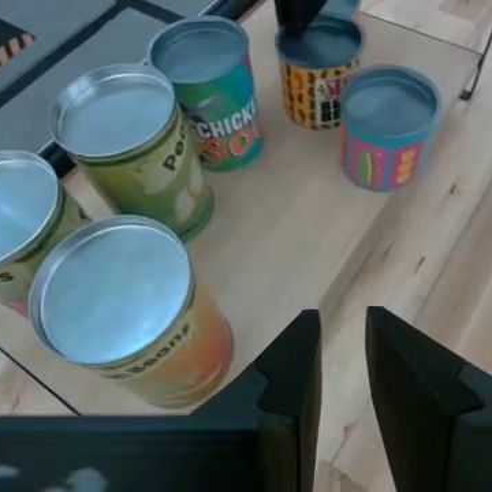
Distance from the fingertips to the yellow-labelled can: 241 mm.
